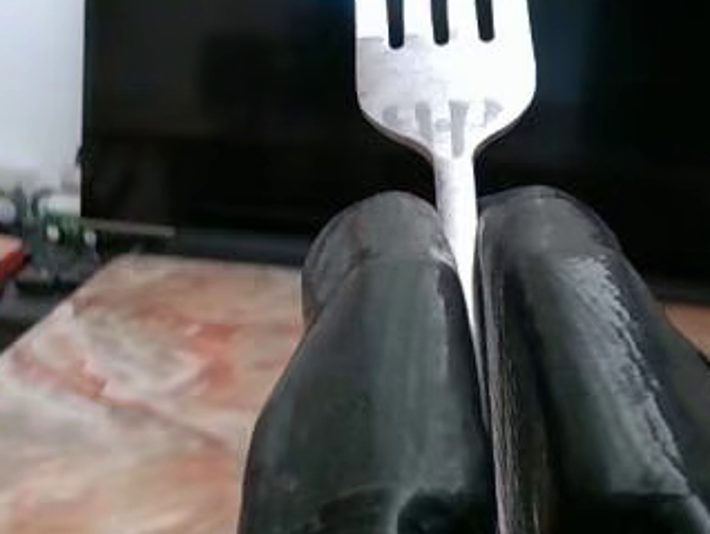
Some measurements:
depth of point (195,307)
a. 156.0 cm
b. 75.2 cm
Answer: b
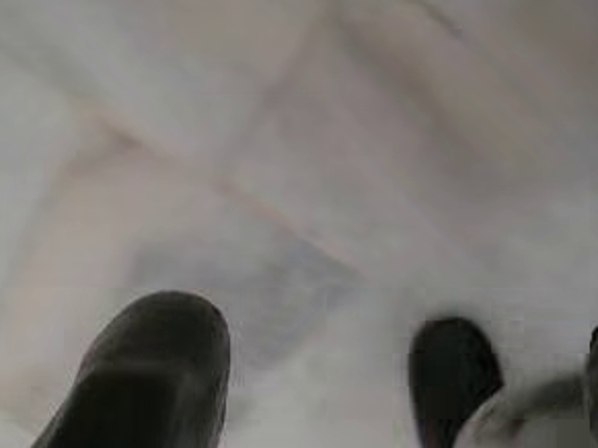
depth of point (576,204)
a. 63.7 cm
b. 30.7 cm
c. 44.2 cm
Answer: a
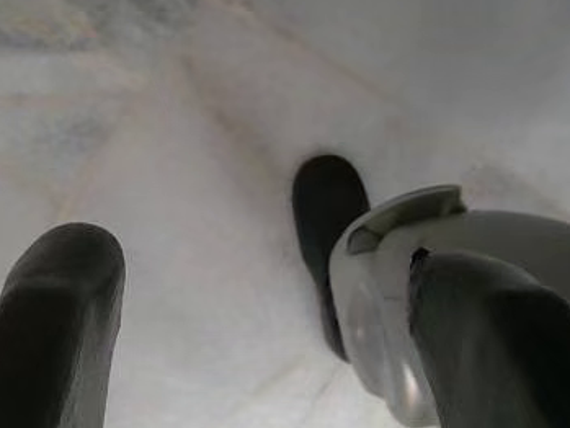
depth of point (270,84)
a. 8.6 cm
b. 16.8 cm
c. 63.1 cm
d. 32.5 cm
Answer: c
